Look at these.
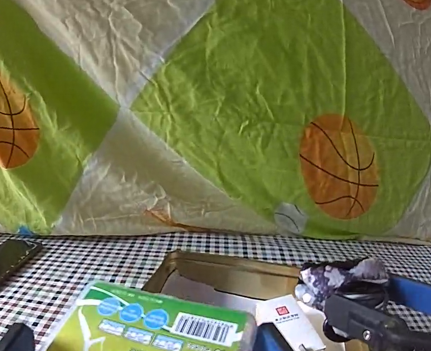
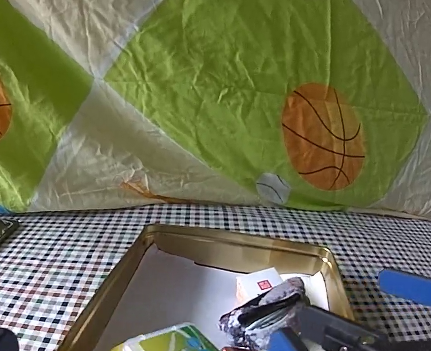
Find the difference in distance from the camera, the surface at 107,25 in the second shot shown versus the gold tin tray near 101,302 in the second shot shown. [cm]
12.9 centimetres.
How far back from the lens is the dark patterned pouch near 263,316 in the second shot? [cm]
17.6 centimetres.
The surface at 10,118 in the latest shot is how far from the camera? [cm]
34.4 centimetres.
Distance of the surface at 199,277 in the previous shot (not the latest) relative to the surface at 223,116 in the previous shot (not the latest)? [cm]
21.1 centimetres.
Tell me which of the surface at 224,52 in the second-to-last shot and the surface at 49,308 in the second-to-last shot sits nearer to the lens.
The surface at 49,308 in the second-to-last shot.
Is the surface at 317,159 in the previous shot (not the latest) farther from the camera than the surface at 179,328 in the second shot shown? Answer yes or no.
Yes.
